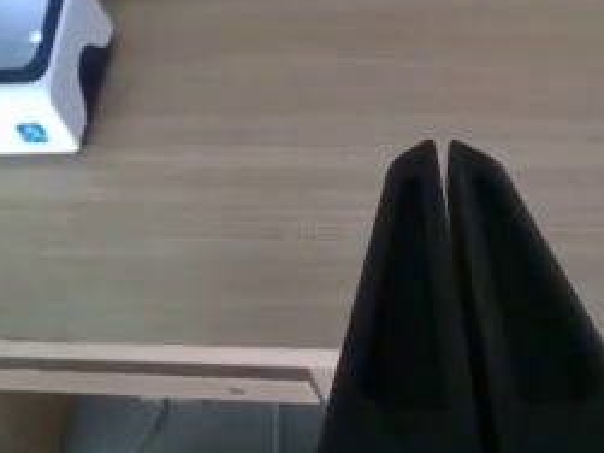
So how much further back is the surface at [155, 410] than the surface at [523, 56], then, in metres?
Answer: 0.661
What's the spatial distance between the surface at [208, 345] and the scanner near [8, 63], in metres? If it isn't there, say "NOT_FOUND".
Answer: 0.214
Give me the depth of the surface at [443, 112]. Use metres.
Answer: 0.475
